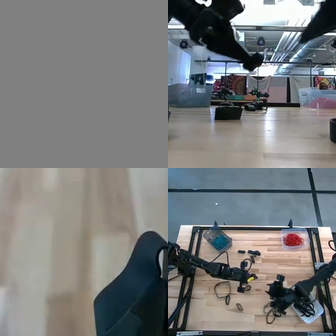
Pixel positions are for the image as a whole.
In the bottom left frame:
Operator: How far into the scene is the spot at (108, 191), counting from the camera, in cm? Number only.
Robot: 27.0
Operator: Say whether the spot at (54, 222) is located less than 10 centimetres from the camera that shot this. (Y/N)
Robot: N
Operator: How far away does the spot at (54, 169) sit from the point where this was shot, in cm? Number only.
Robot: 32.0
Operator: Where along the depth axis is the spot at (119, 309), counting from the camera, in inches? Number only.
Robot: 4.3
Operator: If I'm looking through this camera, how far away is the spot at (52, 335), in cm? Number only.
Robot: 21.6
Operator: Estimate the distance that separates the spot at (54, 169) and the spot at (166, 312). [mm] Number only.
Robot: 278
